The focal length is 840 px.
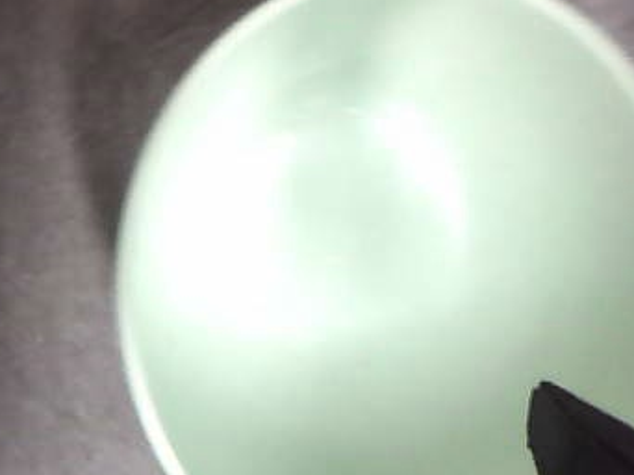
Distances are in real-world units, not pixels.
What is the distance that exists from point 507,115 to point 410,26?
0.128ft

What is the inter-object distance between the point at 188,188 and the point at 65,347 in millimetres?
52

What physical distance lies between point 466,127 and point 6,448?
0.145 metres

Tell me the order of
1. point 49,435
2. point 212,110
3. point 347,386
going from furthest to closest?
point 347,386
point 49,435
point 212,110

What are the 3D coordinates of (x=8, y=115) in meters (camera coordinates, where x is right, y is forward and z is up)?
(-0.077, 0.202, 0.030)

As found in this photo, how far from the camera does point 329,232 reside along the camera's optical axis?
23.5 cm

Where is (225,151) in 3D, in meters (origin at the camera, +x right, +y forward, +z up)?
(-0.024, 0.216, 0.022)

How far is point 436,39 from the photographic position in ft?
0.671

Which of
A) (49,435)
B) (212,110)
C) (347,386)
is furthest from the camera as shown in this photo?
(347,386)

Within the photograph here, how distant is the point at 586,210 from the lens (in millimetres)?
221

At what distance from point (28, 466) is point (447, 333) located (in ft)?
0.380

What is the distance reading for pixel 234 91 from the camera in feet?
0.626

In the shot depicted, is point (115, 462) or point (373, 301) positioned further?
point (373, 301)

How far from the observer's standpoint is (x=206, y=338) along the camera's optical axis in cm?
21.7

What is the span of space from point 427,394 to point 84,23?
133 millimetres

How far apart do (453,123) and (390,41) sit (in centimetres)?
3.6

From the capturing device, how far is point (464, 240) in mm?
238

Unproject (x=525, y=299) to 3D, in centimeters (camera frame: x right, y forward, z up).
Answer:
(5.5, 23.3, -1.6)

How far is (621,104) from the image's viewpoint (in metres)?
0.205

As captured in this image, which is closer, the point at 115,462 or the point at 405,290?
the point at 115,462

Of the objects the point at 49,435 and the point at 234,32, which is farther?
the point at 49,435

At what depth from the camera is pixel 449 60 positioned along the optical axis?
0.695 ft

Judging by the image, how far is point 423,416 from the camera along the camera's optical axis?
22.8 cm
